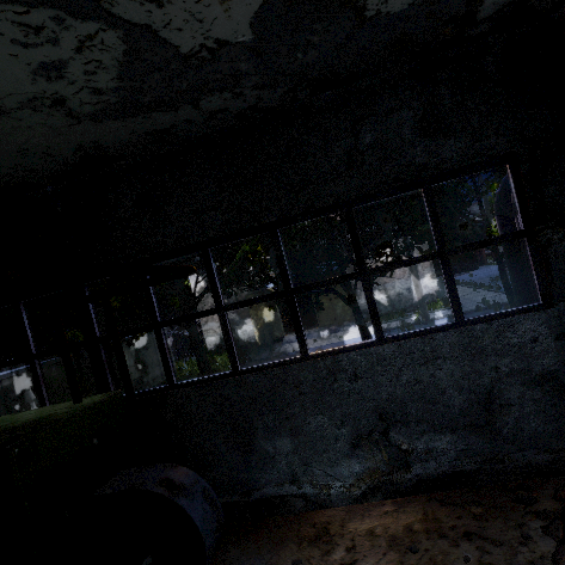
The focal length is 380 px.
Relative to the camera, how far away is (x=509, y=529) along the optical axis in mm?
4989

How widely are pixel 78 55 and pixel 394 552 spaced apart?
23.9 feet

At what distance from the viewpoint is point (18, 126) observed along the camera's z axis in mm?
5313

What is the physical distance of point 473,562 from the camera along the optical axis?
183 inches

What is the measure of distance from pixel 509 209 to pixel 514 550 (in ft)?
19.1

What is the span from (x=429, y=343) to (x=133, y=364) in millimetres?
20481

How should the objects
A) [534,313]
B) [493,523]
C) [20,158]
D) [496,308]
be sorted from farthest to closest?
[496,308] → [20,158] → [534,313] → [493,523]

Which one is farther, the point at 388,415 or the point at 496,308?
the point at 496,308

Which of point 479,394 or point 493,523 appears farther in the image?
point 479,394

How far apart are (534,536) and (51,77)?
26.8ft

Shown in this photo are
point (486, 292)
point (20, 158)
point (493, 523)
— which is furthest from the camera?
point (486, 292)

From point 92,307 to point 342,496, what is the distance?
578 cm

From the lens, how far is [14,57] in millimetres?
4105

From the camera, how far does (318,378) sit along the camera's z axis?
6546 mm

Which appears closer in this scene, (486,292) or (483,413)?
(483,413)

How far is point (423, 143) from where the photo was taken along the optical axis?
6064 mm

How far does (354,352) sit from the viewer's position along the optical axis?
6.41m

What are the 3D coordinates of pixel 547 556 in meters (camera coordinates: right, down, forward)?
(3.23, 3.33, 4.42)

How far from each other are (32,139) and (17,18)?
95.1 inches

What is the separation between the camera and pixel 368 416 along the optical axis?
639 centimetres

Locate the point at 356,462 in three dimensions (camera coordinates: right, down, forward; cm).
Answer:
(130, 312, 646)

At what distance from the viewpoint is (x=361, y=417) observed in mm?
6417

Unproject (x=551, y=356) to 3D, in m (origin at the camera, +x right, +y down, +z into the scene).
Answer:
(4.22, 1.17, 5.76)
